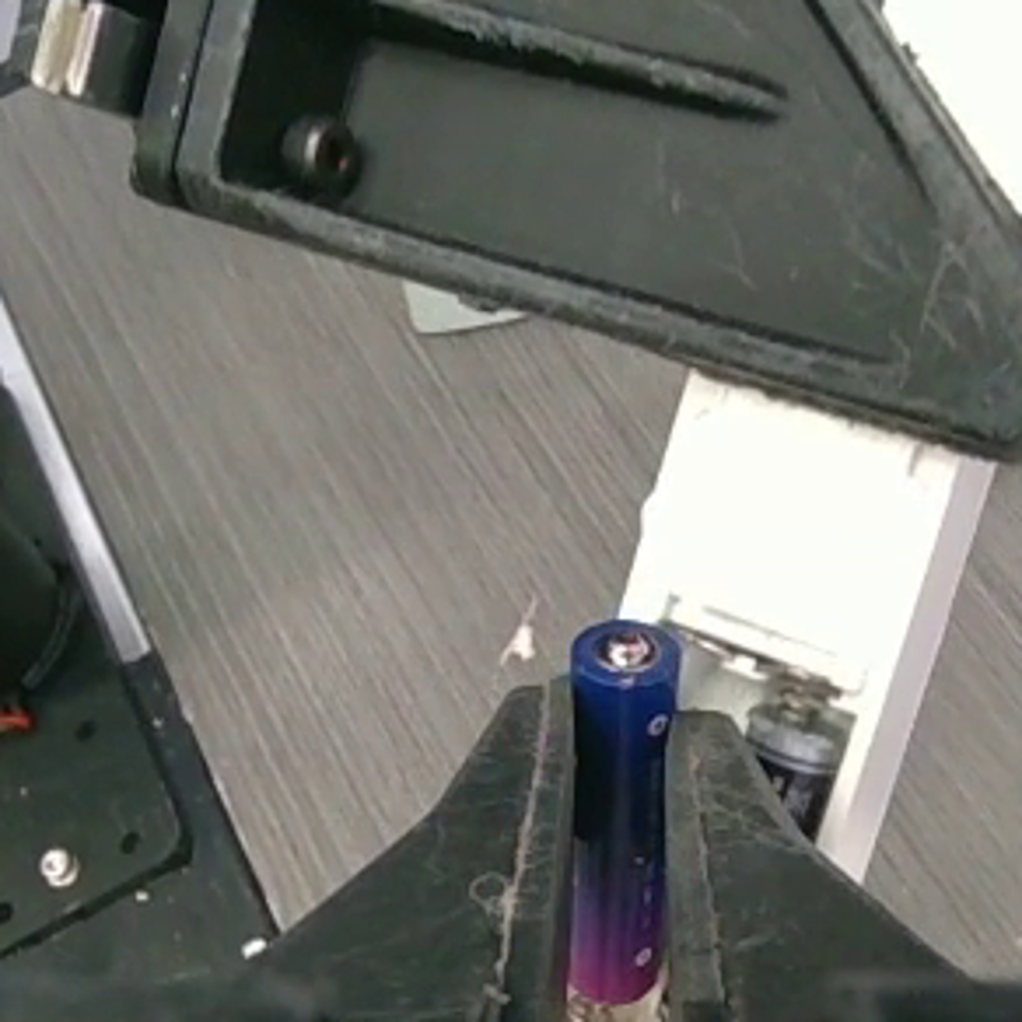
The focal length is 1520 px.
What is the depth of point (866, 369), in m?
0.135
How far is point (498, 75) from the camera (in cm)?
14.7
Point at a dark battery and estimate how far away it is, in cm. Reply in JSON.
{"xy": [792, 722], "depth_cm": 14.8}
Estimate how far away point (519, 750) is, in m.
0.123
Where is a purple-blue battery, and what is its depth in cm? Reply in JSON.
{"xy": [628, 659], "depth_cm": 13.4}
